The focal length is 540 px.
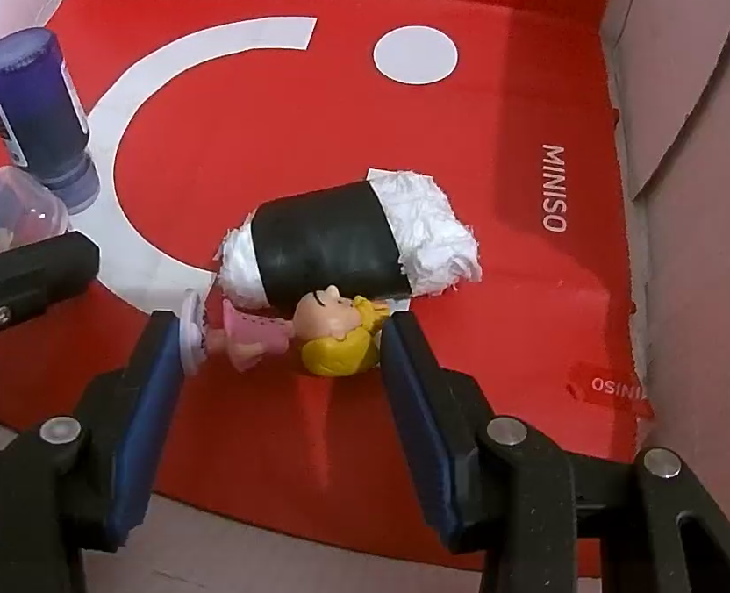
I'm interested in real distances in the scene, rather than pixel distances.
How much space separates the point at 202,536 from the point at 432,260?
0.083 meters

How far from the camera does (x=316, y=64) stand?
187 millimetres

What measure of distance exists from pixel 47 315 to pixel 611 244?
169mm

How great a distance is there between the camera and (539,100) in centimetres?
17.7

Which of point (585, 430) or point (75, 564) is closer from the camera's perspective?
point (75, 564)

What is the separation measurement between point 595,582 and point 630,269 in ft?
0.287

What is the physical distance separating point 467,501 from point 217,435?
0.248 feet

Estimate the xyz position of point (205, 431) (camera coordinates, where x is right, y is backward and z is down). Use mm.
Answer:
(-38, -129, 35)

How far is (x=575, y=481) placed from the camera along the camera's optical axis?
76mm

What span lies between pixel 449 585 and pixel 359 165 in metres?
0.124

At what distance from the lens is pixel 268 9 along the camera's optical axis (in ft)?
0.658

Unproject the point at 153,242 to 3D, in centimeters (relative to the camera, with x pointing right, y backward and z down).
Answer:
(-6.4, -15.4, -1.5)

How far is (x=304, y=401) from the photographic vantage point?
13.3 cm

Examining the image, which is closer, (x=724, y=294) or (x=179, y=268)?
(x=724, y=294)

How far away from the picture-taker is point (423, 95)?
0.589 feet

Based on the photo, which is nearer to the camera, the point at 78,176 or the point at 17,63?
the point at 17,63

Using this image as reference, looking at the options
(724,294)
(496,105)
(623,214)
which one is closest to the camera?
(724,294)

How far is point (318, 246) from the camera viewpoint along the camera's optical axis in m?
0.132

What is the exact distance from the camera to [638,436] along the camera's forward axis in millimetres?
119

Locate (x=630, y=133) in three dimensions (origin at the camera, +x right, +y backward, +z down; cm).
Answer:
(9.5, -16.8, -5.1)

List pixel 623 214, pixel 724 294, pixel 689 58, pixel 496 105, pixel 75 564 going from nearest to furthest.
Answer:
pixel 75 564
pixel 724 294
pixel 689 58
pixel 623 214
pixel 496 105

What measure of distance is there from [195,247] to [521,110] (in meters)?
0.118

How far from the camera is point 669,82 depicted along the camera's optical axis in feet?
0.464
